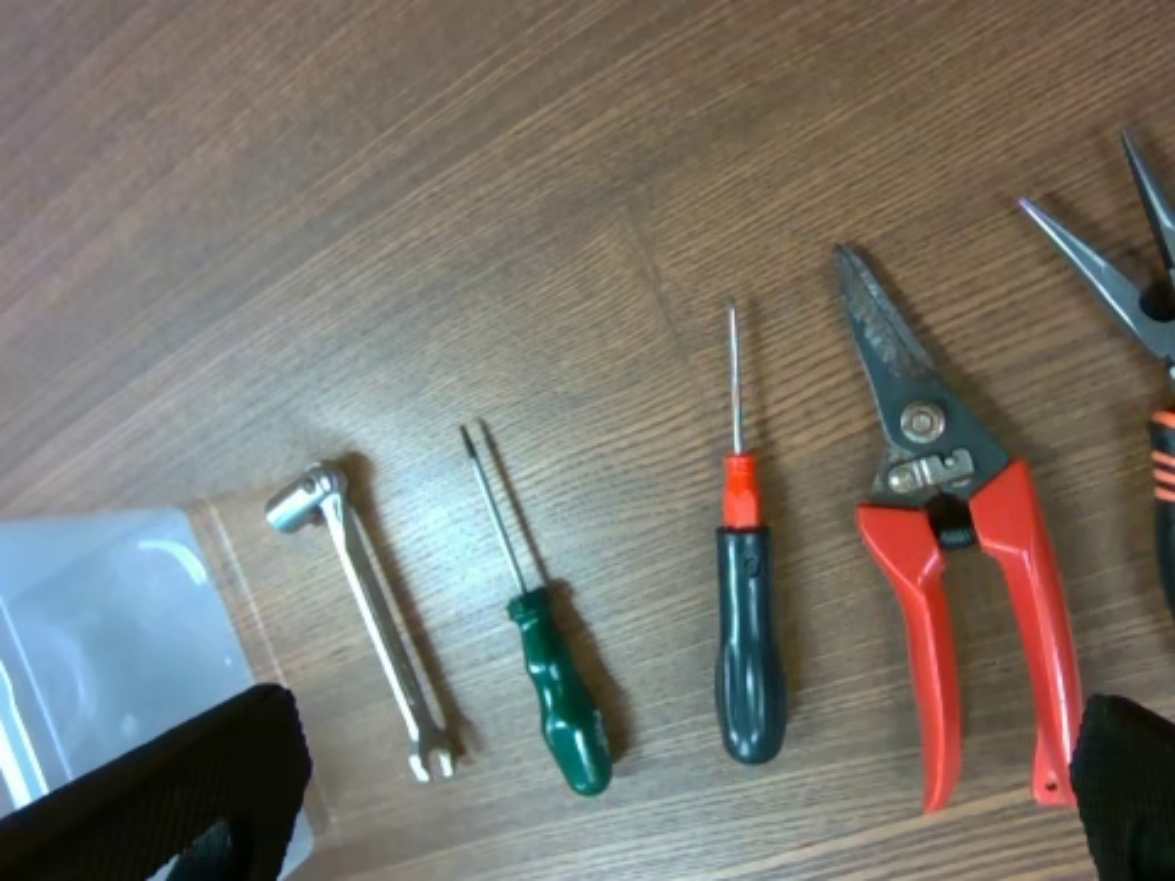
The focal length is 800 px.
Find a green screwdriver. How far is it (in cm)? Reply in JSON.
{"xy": [574, 720], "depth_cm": 27.1}
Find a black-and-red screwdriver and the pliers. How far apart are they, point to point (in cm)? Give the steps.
Black-and-red screwdriver: at (752, 683), depth: about 24.5 cm
Pliers: at (953, 498), depth: about 23.2 cm
Gap across the image: about 8.2 cm
Depth gap = 24.5 - 23.2 = 1.3 cm
Total distance = sqrt(gap across the image^2 + depth gap^2) = sqrt(8.2^2 + 1.3^2) = 8.3 cm
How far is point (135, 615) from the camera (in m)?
0.356
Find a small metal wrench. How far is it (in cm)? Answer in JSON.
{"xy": [312, 500], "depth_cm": 30.3}
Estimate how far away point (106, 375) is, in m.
0.353
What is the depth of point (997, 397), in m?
0.235
